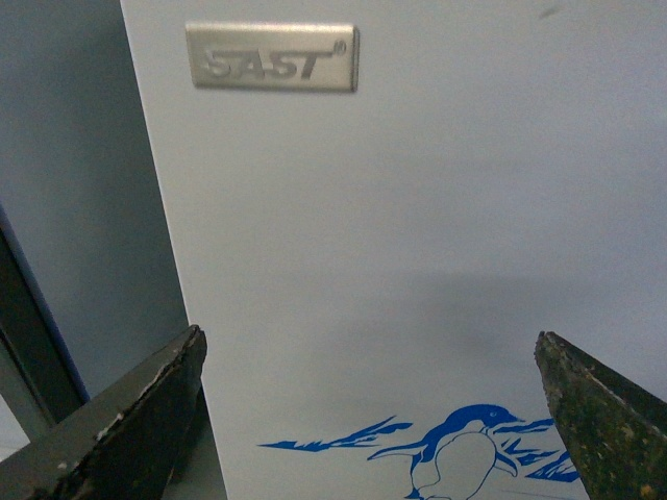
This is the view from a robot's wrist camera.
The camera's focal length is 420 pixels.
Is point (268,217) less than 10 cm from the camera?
no
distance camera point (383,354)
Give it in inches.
9.6 in
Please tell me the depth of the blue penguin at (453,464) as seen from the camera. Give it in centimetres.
28.3 cm
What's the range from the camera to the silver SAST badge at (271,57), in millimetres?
170 mm
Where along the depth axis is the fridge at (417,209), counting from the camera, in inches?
7.7 in
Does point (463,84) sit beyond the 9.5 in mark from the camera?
no
